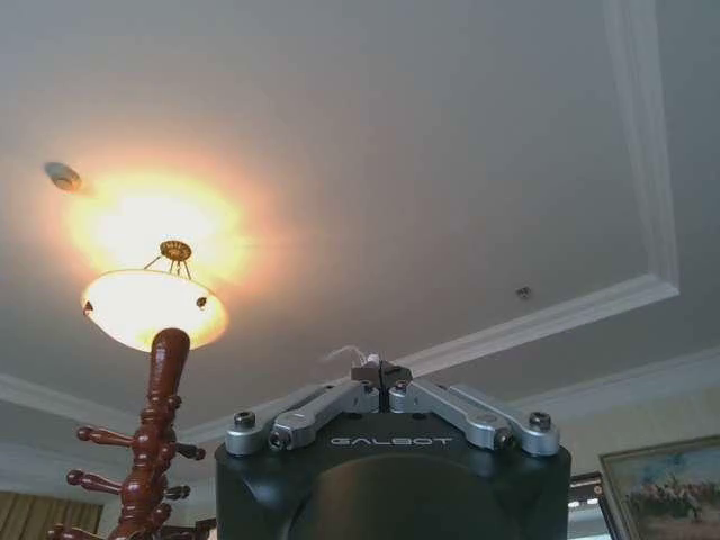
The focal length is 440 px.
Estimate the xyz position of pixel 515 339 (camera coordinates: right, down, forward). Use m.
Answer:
(1.002, 0.410, 2.738)

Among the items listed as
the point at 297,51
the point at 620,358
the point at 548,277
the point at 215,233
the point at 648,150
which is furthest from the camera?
the point at 620,358

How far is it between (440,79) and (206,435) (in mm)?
3530

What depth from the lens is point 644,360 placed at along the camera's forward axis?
302.1 cm

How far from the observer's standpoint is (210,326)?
1.88 meters

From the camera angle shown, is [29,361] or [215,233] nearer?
[215,233]

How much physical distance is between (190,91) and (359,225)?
2.907 feet

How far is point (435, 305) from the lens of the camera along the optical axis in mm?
2580

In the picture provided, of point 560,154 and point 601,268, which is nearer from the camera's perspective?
point 560,154

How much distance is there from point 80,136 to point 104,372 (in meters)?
2.02

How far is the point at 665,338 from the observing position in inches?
109.63

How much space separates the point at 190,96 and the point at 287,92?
1.075 ft

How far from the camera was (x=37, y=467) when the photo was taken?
3810mm

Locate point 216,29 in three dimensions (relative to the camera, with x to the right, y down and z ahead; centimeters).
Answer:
(-41.8, -73.8, 132.1)

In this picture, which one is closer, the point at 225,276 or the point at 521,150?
the point at 521,150

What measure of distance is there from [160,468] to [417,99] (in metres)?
1.35

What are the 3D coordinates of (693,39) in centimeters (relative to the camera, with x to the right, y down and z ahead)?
(101.0, -69.7, 130.4)

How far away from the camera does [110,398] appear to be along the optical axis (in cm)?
335.7

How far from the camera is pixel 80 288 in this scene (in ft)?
7.46

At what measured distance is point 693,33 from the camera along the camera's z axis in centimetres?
128.9

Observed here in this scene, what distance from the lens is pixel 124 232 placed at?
1.98m

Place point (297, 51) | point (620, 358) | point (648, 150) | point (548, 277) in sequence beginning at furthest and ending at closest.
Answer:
point (620, 358) > point (548, 277) > point (648, 150) > point (297, 51)

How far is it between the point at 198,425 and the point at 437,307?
2.57 meters
